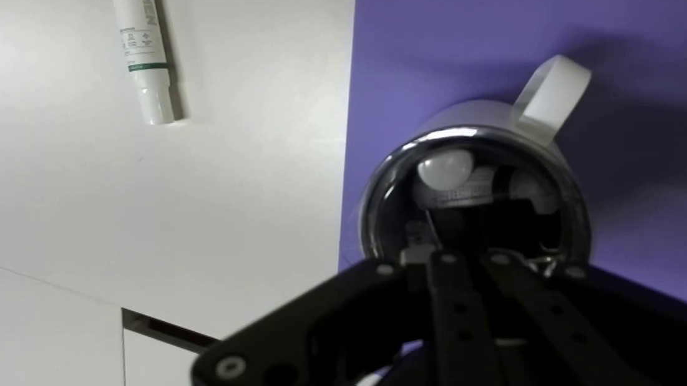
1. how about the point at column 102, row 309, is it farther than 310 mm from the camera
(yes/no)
yes
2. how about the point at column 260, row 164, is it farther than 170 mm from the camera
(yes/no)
yes
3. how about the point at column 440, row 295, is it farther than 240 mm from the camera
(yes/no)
no
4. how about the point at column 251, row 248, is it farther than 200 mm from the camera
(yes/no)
yes
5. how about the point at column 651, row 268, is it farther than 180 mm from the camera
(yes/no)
yes
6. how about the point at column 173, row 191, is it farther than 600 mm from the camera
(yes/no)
no
